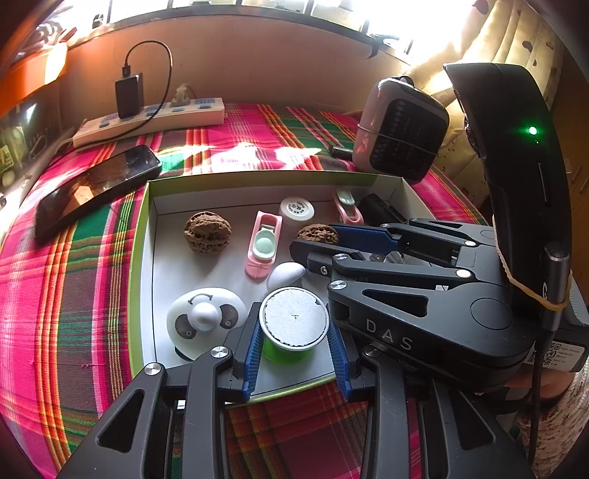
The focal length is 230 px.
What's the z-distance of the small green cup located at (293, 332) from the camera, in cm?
9.7 cm
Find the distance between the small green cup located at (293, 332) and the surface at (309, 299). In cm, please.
1.9 cm
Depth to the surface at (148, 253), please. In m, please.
0.124 m
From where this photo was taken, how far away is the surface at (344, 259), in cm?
11.2 cm
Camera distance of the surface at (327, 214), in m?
0.200 m
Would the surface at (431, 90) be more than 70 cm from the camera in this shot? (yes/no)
no
